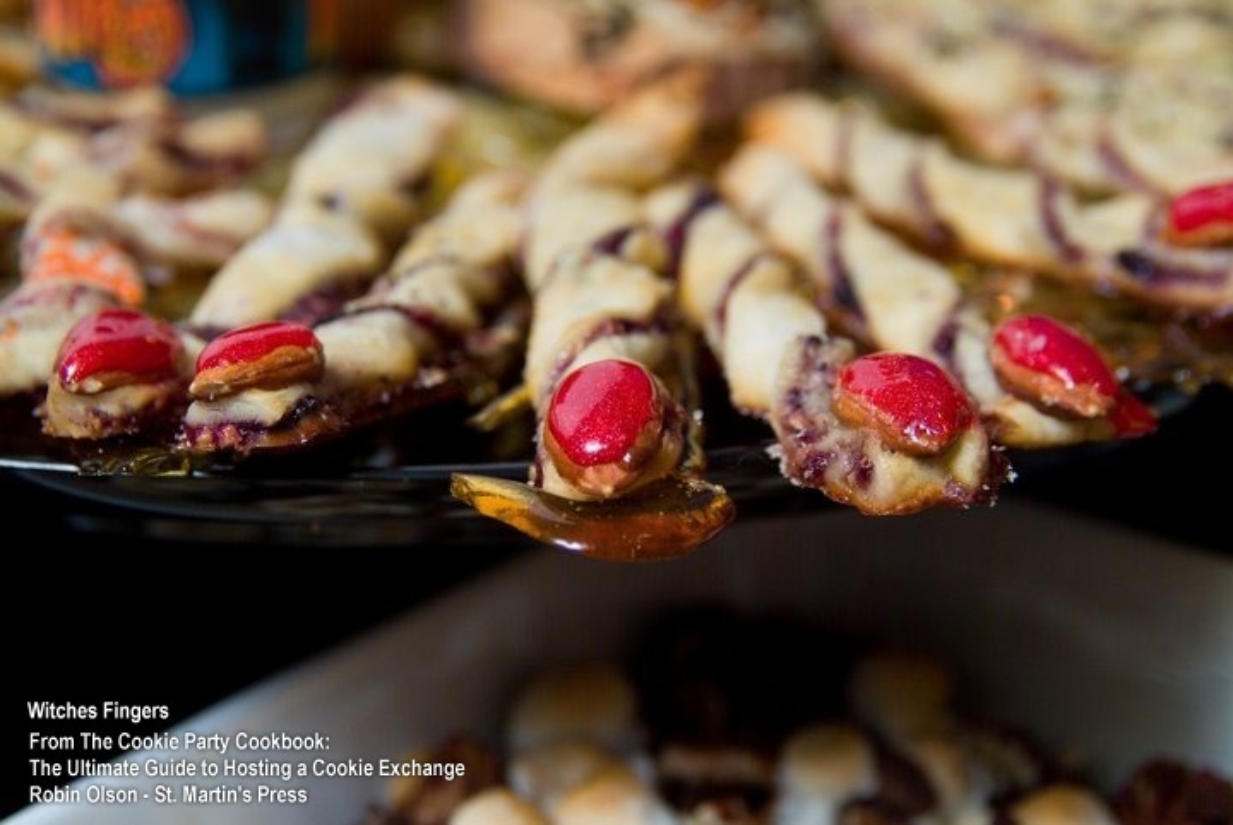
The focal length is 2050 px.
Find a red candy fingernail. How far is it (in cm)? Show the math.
Pixel: (903, 401)
Endpoints: (838, 379), (970, 423)
Span in pixels = √((970 − 838)² + (423 − 379)²) = 139 px
Physical span ≈ 1.9 cm
Distance from the camera = focal length × physical span ÷ span in pixels = 2050 × 1.9 ÷ 139 = 28.0 cm
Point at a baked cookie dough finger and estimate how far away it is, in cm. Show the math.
Pixel: (932, 314)
Endpoints: (723, 170), (1137, 433)
Span in pixels = √((1137 − 723)² + (433 − 170)²) = 490 px
Physical span ≈ 7.8 cm
Distance from the camera = focal length × physical span ÷ span in pixels = 2050 × 7.8 ÷ 490 = 32.6 cm
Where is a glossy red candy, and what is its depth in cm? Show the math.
Pixel: (1054, 365)
Endpoints: (994, 332), (1115, 403)
Span in pixels = √((1115 − 994)² + (403 − 332)²) = 140 px
Physical span ≈ 2.0 cm
Distance from the camera = focal length × physical span ÷ span in pixels = 2050 × 2.0 ÷ 140 = 29.3 cm
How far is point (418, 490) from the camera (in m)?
0.287
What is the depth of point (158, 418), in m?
0.289
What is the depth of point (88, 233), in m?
0.341
